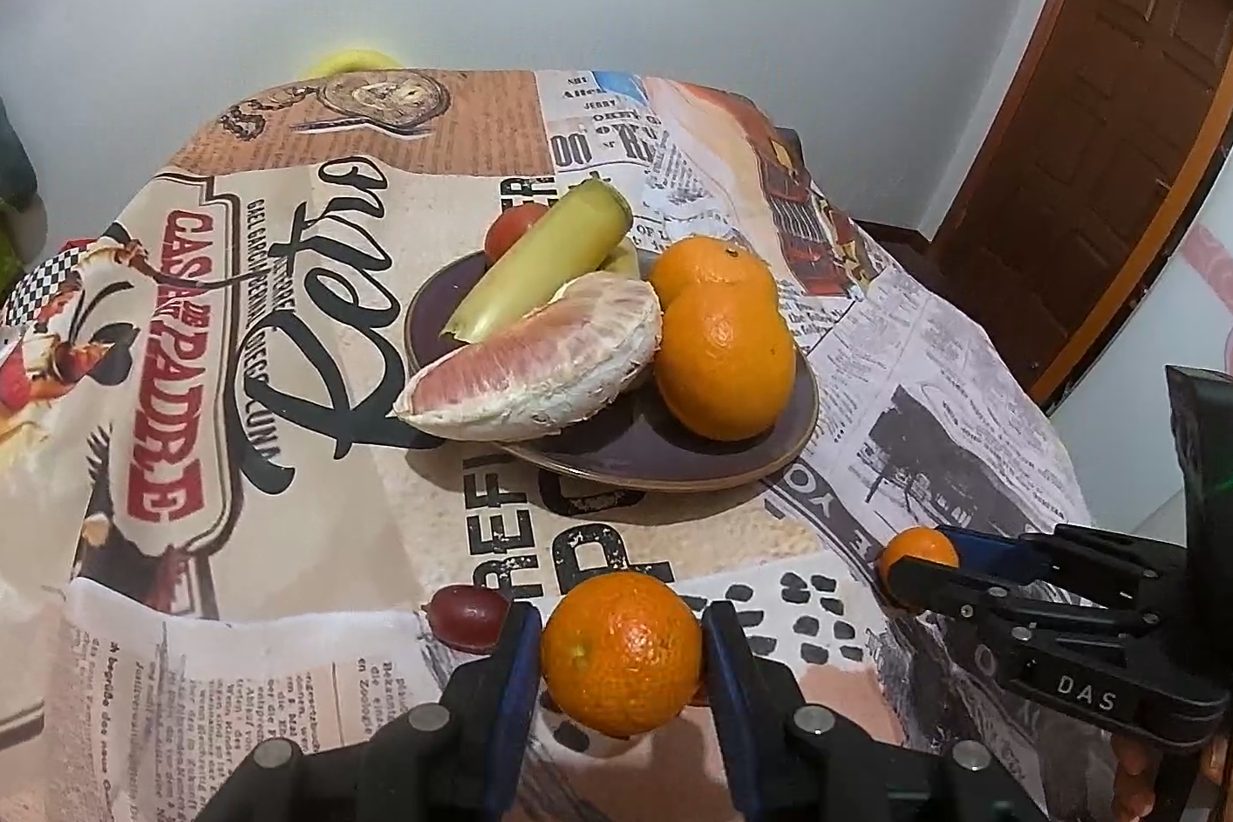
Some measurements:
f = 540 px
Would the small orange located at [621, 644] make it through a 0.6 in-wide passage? no
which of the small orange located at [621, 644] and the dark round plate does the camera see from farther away the dark round plate
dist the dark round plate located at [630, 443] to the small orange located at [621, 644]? 4.6 in
